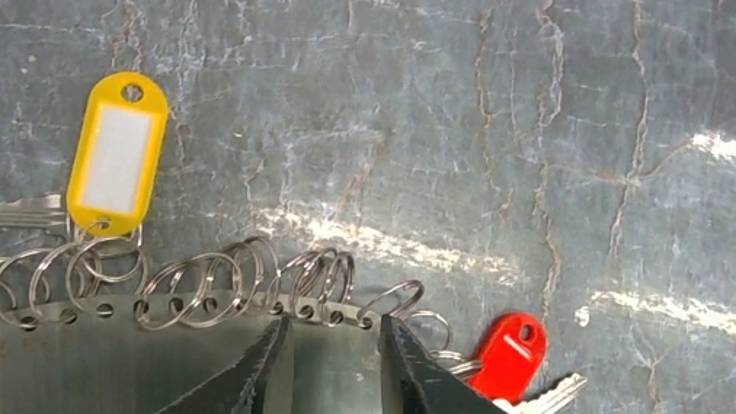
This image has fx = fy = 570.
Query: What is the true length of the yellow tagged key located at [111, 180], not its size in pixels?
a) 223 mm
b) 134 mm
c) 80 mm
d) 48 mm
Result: d) 48 mm
